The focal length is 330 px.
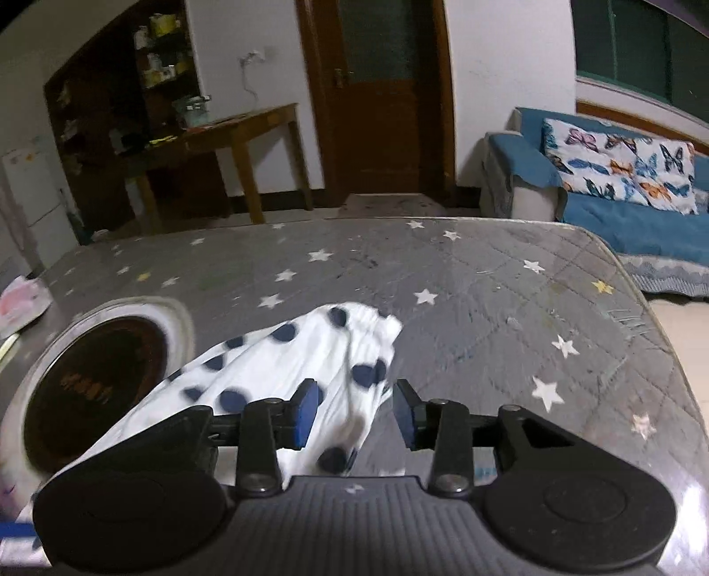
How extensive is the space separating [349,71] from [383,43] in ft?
1.011

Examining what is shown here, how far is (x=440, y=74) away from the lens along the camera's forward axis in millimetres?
1490

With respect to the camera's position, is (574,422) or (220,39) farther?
(220,39)

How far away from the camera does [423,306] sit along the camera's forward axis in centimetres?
29.7

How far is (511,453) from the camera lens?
0.064 metres

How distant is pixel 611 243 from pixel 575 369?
123.8cm

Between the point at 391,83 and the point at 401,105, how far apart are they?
6.70 inches

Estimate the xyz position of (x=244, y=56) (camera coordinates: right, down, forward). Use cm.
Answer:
(-72.5, -166.1, 160.8)

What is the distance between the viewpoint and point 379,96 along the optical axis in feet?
6.119

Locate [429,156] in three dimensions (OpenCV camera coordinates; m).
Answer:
(0.519, -1.039, 2.055)

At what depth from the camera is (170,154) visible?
1.358 m

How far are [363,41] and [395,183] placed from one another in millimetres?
1072

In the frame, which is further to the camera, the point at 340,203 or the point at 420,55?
the point at 340,203

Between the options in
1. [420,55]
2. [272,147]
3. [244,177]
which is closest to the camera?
[244,177]

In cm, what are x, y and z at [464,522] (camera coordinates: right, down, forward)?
(1.9, 3.6, 4.5)

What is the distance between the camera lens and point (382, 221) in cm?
44.6

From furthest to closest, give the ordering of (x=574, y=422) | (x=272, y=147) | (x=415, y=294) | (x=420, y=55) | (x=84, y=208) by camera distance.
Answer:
(x=84, y=208), (x=272, y=147), (x=420, y=55), (x=415, y=294), (x=574, y=422)

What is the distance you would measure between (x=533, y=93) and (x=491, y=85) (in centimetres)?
26.6

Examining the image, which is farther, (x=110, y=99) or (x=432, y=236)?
(x=110, y=99)

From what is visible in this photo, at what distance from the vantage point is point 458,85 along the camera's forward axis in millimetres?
1518

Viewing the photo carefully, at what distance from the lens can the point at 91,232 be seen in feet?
9.054

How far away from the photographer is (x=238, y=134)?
4.107 ft

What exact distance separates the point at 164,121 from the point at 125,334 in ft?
8.953
